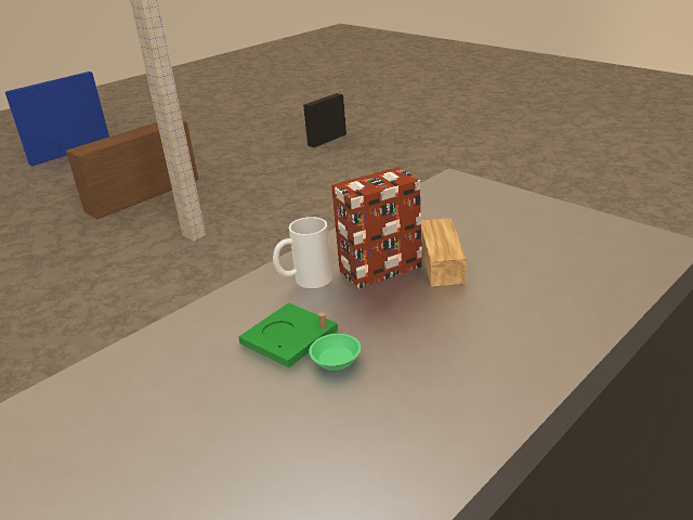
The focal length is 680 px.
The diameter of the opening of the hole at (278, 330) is 5 cm.
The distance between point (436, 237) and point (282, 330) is 33 cm.
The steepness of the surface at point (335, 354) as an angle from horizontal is 0°.
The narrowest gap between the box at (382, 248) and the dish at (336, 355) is 15 cm.
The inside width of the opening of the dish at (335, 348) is 7 cm.
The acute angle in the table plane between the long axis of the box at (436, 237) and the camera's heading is 1°.
